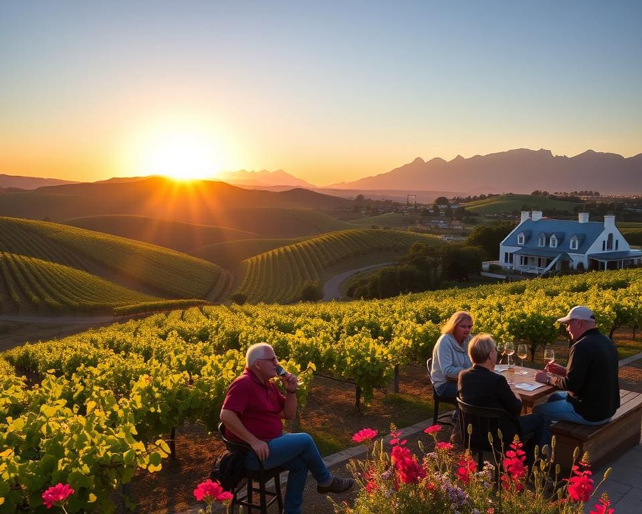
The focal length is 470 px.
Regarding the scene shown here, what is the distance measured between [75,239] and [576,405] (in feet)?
271

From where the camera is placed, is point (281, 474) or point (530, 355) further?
point (530, 355)

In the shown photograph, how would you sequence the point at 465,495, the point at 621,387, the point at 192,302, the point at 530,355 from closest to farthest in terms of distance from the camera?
the point at 465,495 < the point at 621,387 < the point at 530,355 < the point at 192,302

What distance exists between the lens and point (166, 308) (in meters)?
47.2

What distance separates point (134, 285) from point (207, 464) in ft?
200

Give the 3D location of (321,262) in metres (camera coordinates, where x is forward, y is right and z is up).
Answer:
(75.31, 0.05, -0.80)

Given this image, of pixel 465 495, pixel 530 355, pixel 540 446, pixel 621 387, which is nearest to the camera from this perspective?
pixel 465 495

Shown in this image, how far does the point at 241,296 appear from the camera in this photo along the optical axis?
5547cm

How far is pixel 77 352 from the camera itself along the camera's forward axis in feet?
37.0

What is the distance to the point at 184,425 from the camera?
7645 mm

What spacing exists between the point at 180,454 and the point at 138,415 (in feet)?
4.92

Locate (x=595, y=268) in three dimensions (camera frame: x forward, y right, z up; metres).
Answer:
(49.81, 28.91, -1.23)

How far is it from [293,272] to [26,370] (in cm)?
5400

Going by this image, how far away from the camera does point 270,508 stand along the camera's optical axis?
4934 millimetres

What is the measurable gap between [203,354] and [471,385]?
20.4 ft

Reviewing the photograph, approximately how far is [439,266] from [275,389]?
53782 mm

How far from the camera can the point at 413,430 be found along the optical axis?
6.73 meters

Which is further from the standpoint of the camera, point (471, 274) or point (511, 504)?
point (471, 274)

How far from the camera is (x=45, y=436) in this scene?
4430mm

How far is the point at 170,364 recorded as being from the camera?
7578 mm

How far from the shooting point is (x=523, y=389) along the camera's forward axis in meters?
5.45

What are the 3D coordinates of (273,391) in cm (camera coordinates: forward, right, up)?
(457, -46, -130)

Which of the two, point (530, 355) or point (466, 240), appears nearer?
point (530, 355)
